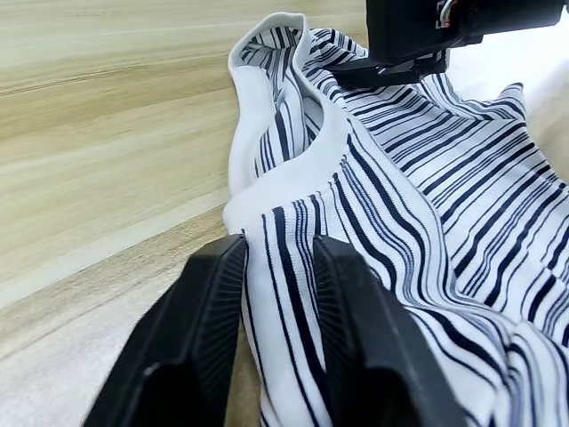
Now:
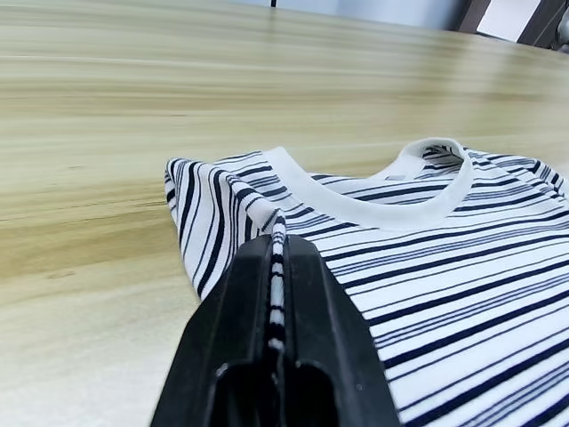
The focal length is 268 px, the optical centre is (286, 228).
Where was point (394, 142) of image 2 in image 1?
[238, 25]
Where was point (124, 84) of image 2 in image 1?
out of view
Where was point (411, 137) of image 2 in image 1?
[257, 20]
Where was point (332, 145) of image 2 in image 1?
[167, 30]
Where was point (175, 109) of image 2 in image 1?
out of view
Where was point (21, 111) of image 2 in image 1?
out of view
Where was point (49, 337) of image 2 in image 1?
out of view
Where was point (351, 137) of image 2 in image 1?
[190, 21]
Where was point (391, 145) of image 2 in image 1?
[235, 28]
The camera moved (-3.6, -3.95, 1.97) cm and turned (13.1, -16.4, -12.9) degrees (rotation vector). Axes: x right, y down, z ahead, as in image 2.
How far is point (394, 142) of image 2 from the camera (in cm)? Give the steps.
In image 1: (238, 25)
Lens distortion: small
Corrected for the turn = (238, 25) rotated by (-13.1, 16.4, 12.9) degrees = (351, 110)
Shift in x = 351 − 394 = -43 px
Pixels from centre = 351 − 286 = 65 px
Depth = (focal length × move right − pixels from centre × move ahead) ÷ shift = (268 × (-3.6) − 65 × 1.97) ÷ (-43) = (-964.8 − 128.05) ÷ (-43) = -1092.85 ÷ (-43) = 25.4 cm
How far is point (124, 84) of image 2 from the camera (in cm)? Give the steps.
In image 1: out of view, so can't triangulate
Estimated depth ≈ 26.0 cm
